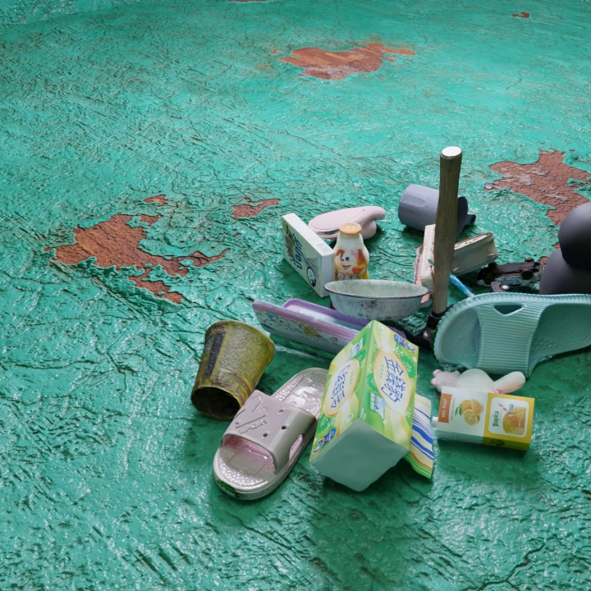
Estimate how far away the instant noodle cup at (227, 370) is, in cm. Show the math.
Edge pixels: (249, 324), (204, 414)
Actual size parallel to the image plane ≈ 13.4 cm
Size in the image = sqrt((249 - 204)^2 + (414 - 324)^2) = 101 px
Focal length ≈ 750 px
Depth = focal length * actual size / size in the image = 750 * 13.4 / 101 = 99.5 cm
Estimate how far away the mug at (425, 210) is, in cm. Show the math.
Edge pixels: (399, 202), (474, 222)
Actual size parallel to the image plane ≈ 14.4 cm
Size in the image = sqrt((474 - 399)^2 + (222 - 202)^2) = 78 px
Depth = focal length * actual size / size in the image = 750 * 14.4 / 78 = 138.5 cm
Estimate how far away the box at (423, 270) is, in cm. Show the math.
Edge pixels: (425, 226), (422, 307)
Actual size parallel to the image plane ≈ 13.5 cm
Size in the image = sqrt((425 - 422)^2 + (307 - 226)^2) = 81 px
Depth = focal length * actual size / size in the image = 750 * 13.5 / 81 = 125.0 cm
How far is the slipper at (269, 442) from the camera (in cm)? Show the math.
Edge pixels: (318, 367), (231, 496)
Actual size parallel to the image plane ≈ 19.6 cm
Size in the image = sqrt((318 - 231)^2 + (496 - 367)^2) = 156 px
Depth = focal length * actual size / size in the image = 750 * 19.6 / 156 = 94.2 cm
